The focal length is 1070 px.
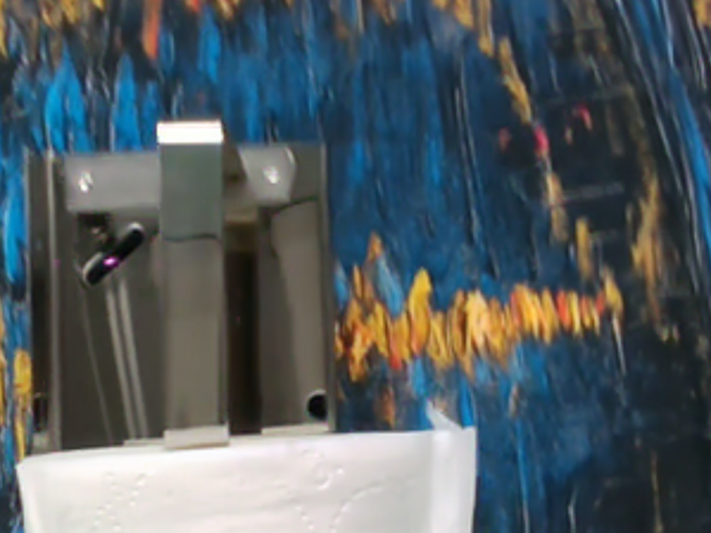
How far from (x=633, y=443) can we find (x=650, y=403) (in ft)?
0.05

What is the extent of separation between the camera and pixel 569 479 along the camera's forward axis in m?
0.37

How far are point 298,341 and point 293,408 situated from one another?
0.075ft

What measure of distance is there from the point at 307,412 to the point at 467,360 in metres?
0.06

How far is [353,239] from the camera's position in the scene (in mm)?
376

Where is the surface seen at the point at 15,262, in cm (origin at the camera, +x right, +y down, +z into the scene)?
(-11.7, -0.2, 36.2)

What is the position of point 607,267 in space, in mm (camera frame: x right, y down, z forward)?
(86, 1, 384)

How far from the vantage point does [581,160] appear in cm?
38.8

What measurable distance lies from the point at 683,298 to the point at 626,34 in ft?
0.31

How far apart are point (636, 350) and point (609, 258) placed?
33 millimetres

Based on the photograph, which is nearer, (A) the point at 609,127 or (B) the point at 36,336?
(B) the point at 36,336

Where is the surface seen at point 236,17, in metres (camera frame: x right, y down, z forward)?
(-0.042, -0.087, 0.382)

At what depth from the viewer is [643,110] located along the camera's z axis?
393 millimetres

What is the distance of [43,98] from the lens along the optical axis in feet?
1.22

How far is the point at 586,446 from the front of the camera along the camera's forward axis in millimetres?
375

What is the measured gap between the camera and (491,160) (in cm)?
38.5

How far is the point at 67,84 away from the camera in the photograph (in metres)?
0.37

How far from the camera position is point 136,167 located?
36.6 centimetres

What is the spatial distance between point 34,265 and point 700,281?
0.753ft

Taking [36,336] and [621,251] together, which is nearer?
[36,336]
